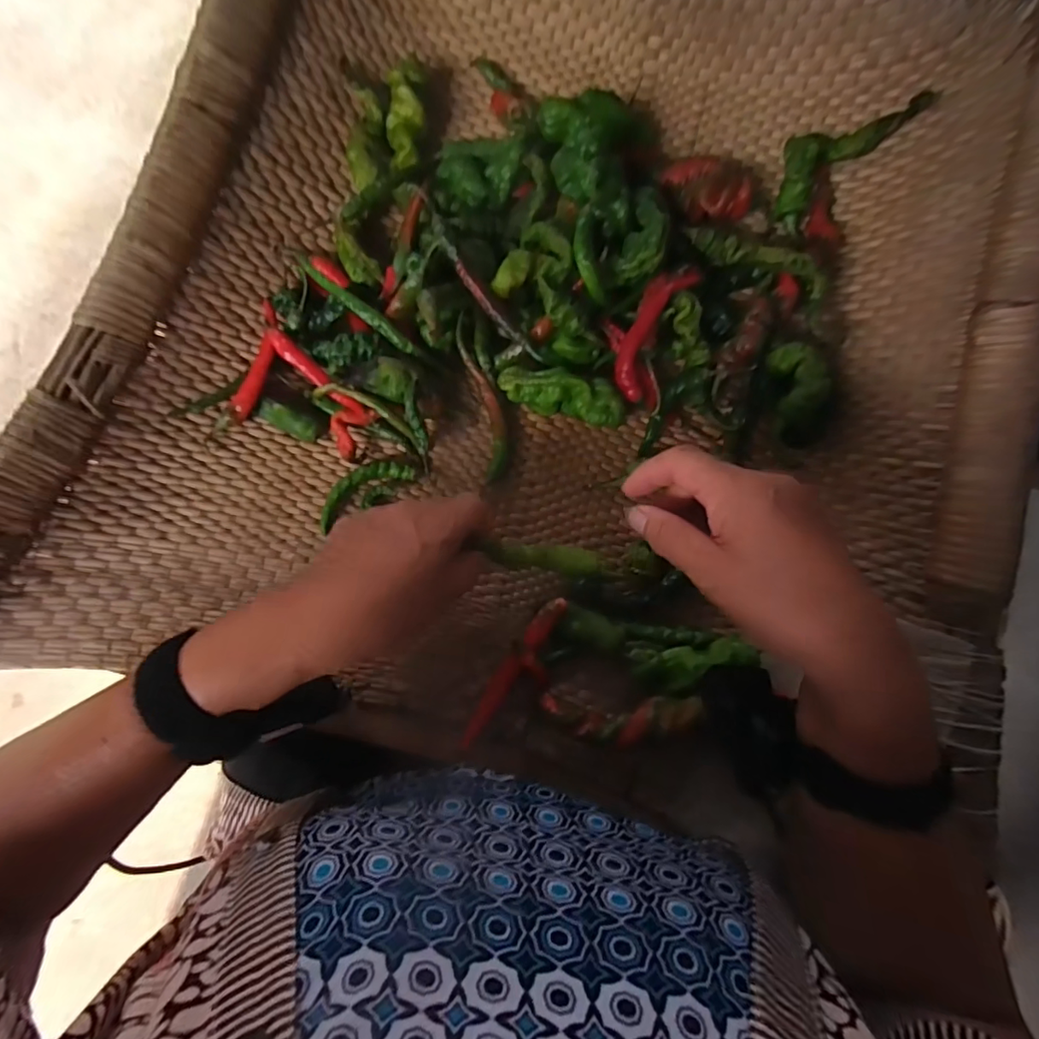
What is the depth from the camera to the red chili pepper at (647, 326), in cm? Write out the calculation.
Opposite edges: (690, 268), (626, 400)
True size parallel to the image plane ~ 10.5 cm
Apparent size = sqrt((690 - 626)**2 + (400 - 268)**2) = 147 px
Focal length ~ 530 px
Distance = focal length * true size / apparent size = 530 * 10.5 / 147 = 37.9 cm
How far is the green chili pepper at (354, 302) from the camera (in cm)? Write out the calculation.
Opposite edges: (299, 260), (422, 357)
True size parallel to the image plane ~ 11.4 cm
Apparent size = sqrt((422 - 299)**2 + (357 - 260)**2) = 157 px
Distance = focal length * true size / apparent size = 530 * 11.4 / 157 = 38.5 cm
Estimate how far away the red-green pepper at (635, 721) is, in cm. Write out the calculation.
Opposite edges: (540, 706), (704, 712)
True size parallel to the image plane ~ 10.3 cm
Apparent size = sqrt((704 - 540)**2 + (712 - 706)**2) = 164 px
Distance = focal length * true size / apparent size = 530 * 10.3 / 164 = 33.3 cm
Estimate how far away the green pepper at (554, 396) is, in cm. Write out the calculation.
Opposite edges: (497, 380), (625, 407)
True size parallel to the image plane ~ 9.8 cm
Apparent size = sqrt((625 - 497)**2 + (407 - 380)**2) = 131 px
Distance = focal length * true size / apparent size = 530 * 9.8 / 131 = 39.6 cm
